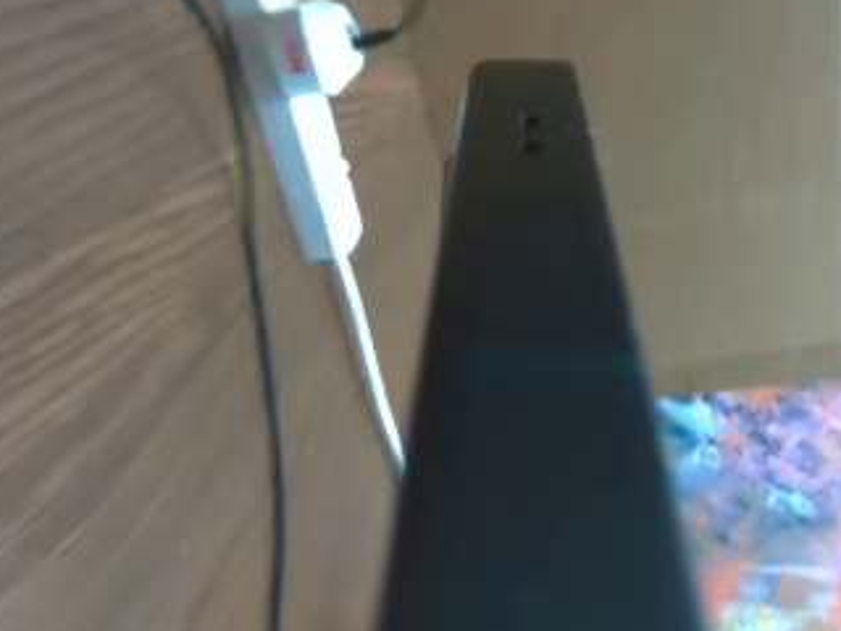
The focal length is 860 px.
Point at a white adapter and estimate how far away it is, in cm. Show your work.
Pixel: (298, 53)
Edges: (249, 91), (364, 56)
Size in the image = sqrt((364 - 249)**2 + (91 - 56)**2) = 120 px
True size ~ 7.0 cm
Distance from the camera = focal length * true size / size in the image = 860 * 7.0 / 120 = 50.2 cm
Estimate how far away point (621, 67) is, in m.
0.861
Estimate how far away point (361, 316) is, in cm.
59.7
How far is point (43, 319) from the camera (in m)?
0.312
